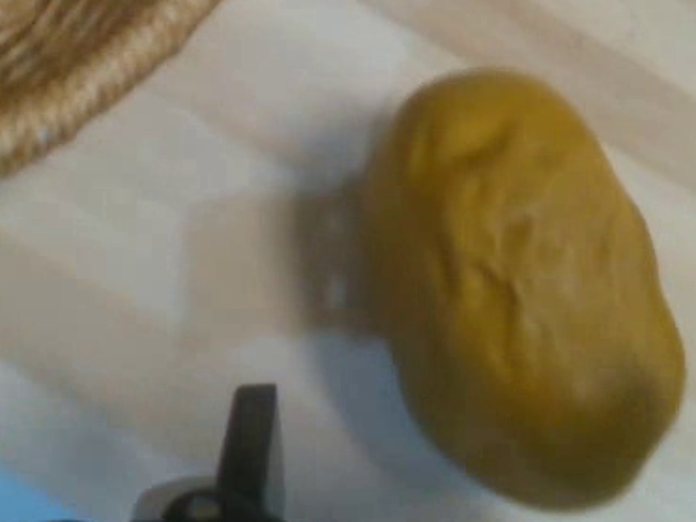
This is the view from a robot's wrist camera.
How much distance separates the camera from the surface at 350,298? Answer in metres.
0.268
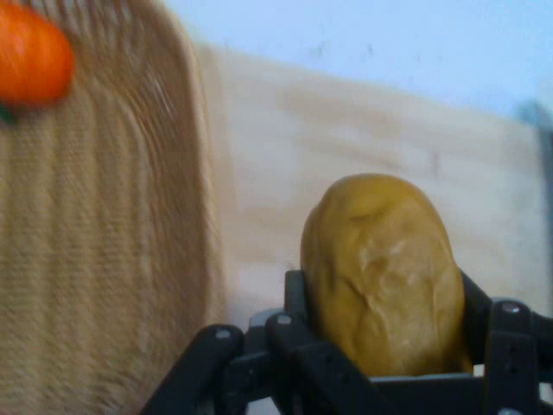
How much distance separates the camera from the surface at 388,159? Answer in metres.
0.383
